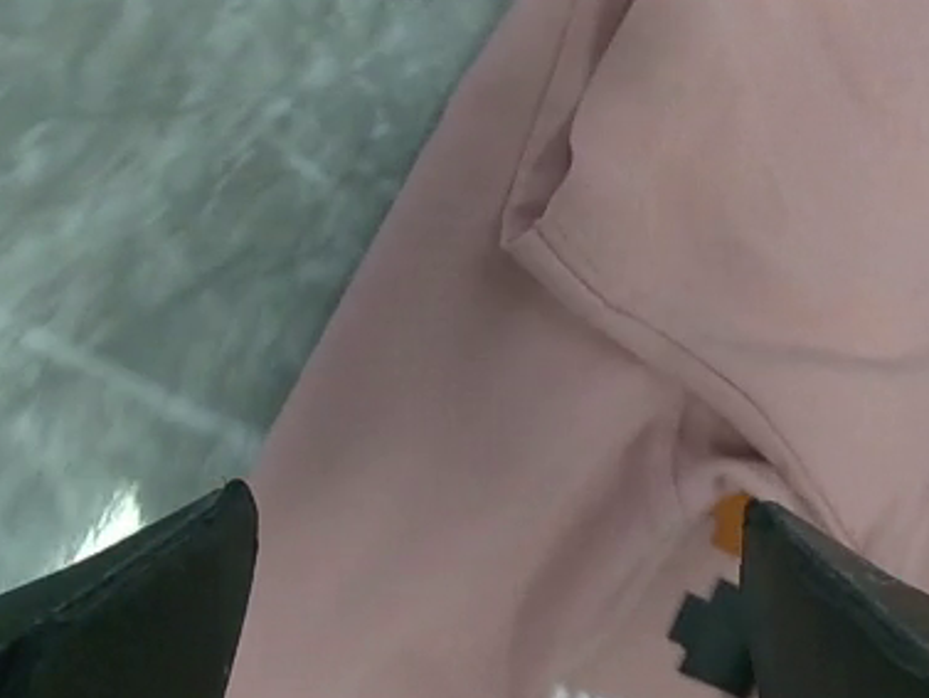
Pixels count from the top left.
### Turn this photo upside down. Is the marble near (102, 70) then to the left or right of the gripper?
Right

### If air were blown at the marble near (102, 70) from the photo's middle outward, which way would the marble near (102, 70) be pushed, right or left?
Left

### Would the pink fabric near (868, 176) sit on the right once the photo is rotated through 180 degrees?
No

